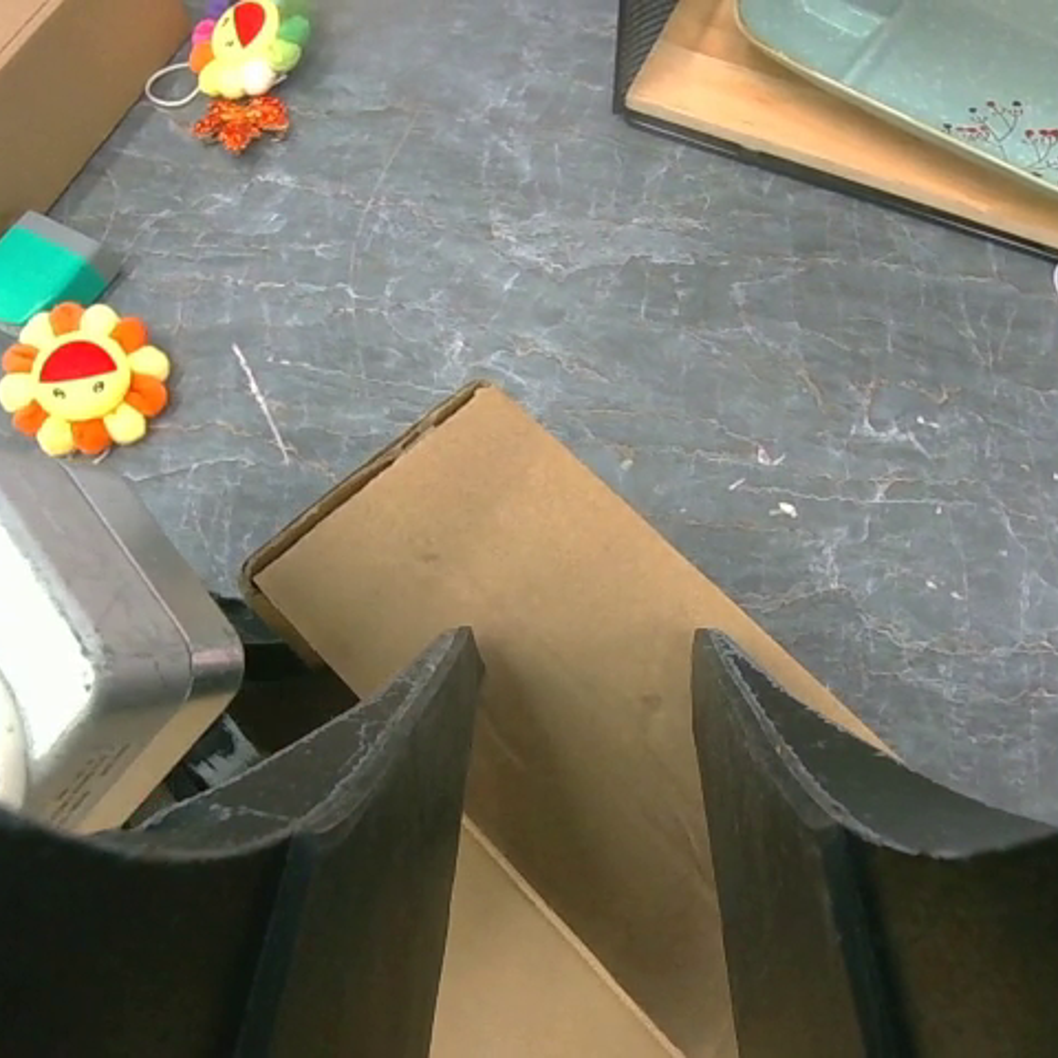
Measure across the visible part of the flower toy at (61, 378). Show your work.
True span ≈ 6.4 cm
Edges: (6, 375), (164, 385)
Span in the image = √((164 − 6)² + (385 − 375)²) = 158 px
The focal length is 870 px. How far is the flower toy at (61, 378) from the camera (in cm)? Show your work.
Distance = focal length × true span ÷ span in the image = 870 × 6.4 ÷ 158 = 35.2 cm
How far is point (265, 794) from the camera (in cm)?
8.1
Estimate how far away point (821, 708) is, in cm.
16.1
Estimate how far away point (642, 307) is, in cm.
39.2
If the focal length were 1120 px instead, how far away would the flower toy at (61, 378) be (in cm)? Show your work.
Distance = focal length × true span ÷ span in the image = 1120 × 6.4 ÷ 158 = 45.4 cm
